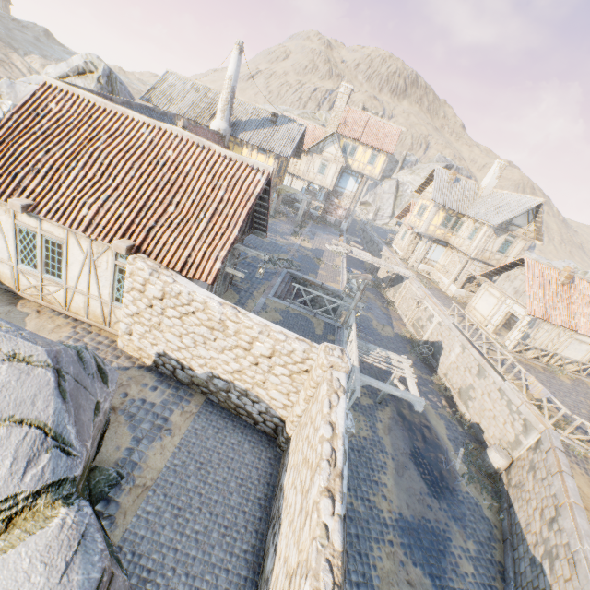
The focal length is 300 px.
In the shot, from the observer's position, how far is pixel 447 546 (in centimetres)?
1054

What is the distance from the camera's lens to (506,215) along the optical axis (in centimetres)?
2427

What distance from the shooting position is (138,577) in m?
4.87

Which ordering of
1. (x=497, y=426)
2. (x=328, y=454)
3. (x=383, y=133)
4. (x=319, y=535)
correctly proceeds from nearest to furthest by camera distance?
(x=319, y=535)
(x=328, y=454)
(x=497, y=426)
(x=383, y=133)

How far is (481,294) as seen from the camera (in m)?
24.1

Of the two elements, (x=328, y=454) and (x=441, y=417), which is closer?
(x=328, y=454)

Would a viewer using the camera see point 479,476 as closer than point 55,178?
No

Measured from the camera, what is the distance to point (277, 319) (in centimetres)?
1342

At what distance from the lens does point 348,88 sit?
3331 cm

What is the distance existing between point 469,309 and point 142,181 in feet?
84.1

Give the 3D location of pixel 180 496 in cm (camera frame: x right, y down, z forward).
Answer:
(-236, 415, 607)

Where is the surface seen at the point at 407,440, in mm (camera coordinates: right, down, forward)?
(5452, 7068, 14359)

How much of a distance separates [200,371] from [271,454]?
290 centimetres

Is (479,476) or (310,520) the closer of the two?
(310,520)

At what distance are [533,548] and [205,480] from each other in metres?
11.6

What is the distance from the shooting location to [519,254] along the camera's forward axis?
1024 inches

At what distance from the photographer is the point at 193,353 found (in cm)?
802

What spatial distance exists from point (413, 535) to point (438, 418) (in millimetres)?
7441

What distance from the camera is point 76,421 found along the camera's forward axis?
4117 mm

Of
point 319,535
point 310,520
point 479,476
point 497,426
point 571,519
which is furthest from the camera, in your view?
point 497,426

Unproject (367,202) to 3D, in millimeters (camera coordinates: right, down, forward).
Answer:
(17172, -21984, 70000)

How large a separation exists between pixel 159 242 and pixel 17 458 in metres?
5.74

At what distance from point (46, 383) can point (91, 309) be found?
561 centimetres
